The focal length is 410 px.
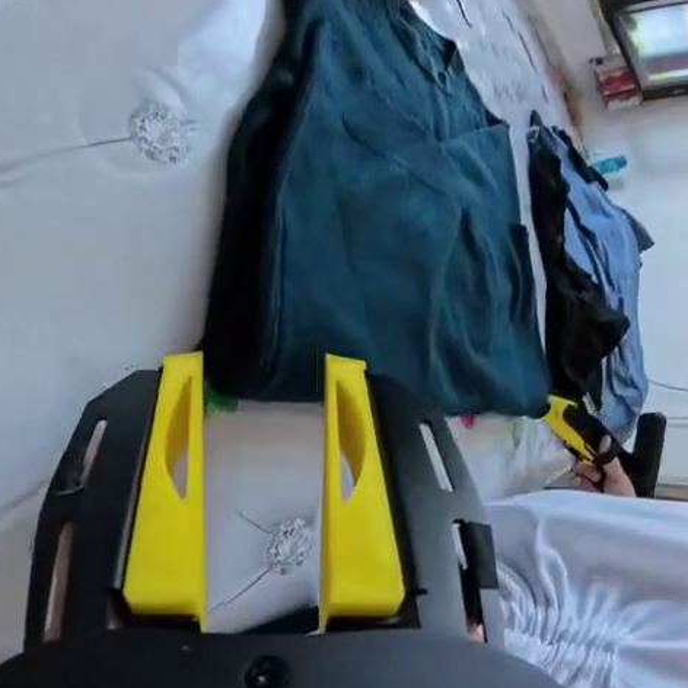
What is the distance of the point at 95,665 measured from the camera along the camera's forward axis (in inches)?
1.52

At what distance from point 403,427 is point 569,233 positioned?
0.92m

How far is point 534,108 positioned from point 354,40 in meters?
0.88

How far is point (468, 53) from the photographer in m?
0.54

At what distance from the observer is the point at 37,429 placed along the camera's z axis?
113 mm

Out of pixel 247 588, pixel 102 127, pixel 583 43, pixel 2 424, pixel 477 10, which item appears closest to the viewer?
pixel 2 424

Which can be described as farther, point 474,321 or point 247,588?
point 474,321

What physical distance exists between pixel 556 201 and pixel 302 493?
0.72m

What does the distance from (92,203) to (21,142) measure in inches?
1.53

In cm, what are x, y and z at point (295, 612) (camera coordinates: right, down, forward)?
(-2.3, 15.0, 19.9)

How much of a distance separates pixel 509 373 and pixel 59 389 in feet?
1.32

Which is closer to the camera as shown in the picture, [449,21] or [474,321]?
[474,321]

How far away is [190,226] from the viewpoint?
170mm

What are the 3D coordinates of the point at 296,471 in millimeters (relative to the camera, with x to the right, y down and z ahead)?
(-23, 65, 203)

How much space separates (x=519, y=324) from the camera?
0.47m

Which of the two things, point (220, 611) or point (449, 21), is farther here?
point (449, 21)

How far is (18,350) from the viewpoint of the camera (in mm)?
111

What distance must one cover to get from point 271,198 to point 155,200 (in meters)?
0.05

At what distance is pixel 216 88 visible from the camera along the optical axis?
18.6 centimetres

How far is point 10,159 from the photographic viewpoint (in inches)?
4.33

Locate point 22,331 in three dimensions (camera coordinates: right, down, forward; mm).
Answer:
(-110, -5, 113)

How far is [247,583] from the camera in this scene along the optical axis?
176mm

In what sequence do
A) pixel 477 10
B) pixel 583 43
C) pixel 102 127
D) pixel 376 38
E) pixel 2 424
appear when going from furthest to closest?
pixel 583 43
pixel 477 10
pixel 376 38
pixel 102 127
pixel 2 424
